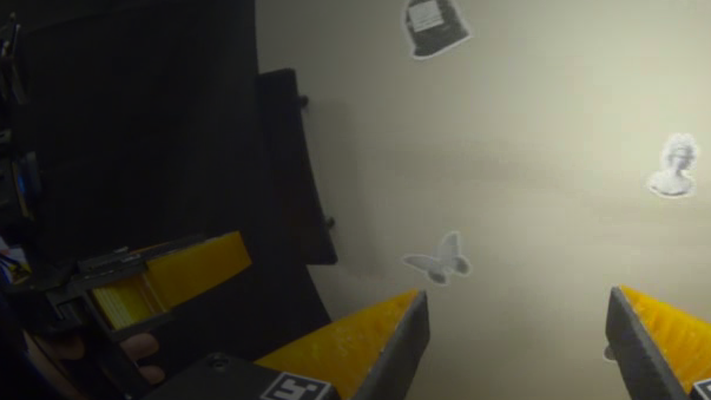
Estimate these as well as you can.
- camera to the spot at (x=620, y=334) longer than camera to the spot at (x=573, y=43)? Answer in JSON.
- {"estimate": false}
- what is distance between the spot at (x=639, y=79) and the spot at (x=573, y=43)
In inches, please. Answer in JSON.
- {"estimate_in": 2.2}
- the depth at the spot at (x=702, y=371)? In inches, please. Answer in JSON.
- {"estimate_in": 2.4}
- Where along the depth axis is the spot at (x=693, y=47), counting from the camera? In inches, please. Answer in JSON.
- {"estimate_in": 6.3}
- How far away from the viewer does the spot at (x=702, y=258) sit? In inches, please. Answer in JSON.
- {"estimate_in": 8.3}
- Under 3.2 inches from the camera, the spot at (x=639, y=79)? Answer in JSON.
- {"estimate": false}
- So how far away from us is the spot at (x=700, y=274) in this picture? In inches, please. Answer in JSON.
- {"estimate_in": 8.5}
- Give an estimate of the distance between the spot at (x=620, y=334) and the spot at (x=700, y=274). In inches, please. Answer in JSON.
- {"estimate_in": 8.6}
